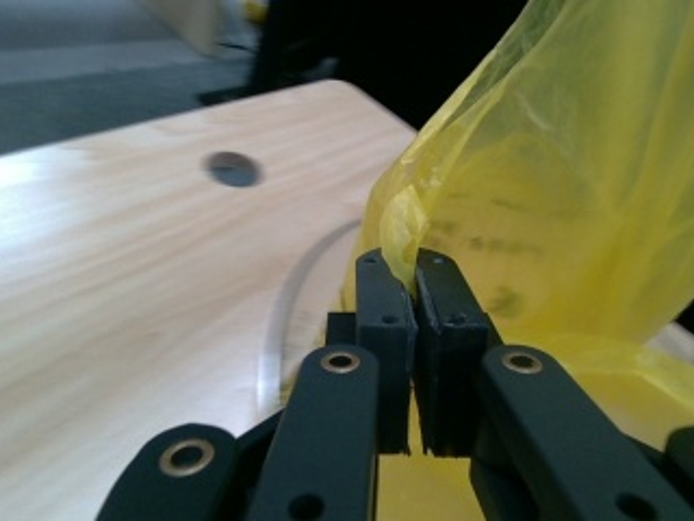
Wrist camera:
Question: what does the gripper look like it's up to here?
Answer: It looks like it's pinching the edge of a thin plastic bag, maybe to hold or move it.

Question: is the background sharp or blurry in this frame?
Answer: The background is blurry, especially the floor and dark shapes past the table.

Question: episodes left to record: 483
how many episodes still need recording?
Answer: 483 episodes

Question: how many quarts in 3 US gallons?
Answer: 12 quarts

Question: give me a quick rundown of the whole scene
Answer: A black two-finger gripper is in the foreground, closed on the edge of a translucent yellow plastic bag on the right. A light wood-grain tabletop with a round dark hole or cap fills the left side. Behind it are a grey floor and some dark, out-of-focus shapes.

Question: For the log: distance between the yellow bag @ (595,196) and the spot at (161,205)? Round it.
Answer: 30cm

